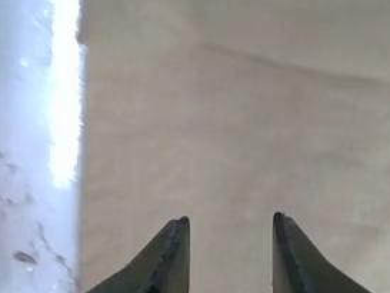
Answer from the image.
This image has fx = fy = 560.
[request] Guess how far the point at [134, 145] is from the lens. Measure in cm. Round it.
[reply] 23 centimetres.
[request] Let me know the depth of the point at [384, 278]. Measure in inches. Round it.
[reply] 11 inches.
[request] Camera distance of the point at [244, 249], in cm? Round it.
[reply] 26 centimetres.
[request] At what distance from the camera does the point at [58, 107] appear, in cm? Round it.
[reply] 23 centimetres.
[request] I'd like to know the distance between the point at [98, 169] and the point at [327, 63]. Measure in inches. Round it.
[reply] 4 inches.
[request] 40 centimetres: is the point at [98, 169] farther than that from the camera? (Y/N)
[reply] N.
